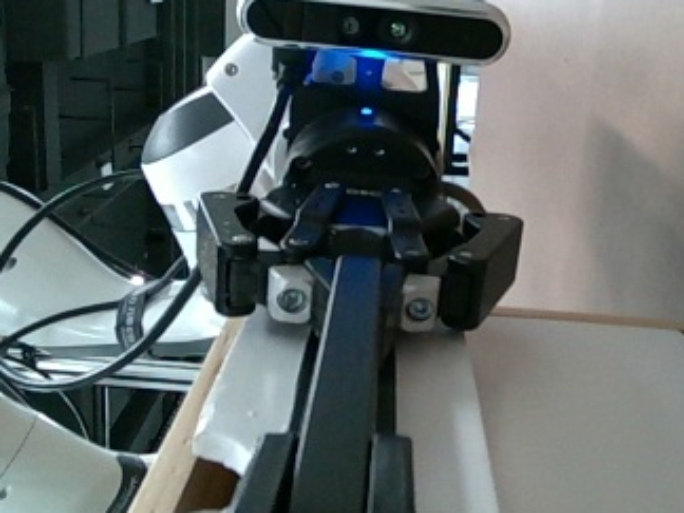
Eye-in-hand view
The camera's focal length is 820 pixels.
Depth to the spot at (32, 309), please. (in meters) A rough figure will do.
approximately 0.55 meters
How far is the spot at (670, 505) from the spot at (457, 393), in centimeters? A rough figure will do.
approximately 8 centimeters
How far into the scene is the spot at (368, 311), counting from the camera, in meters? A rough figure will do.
approximately 0.21 meters
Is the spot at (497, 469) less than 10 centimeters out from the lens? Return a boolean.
false
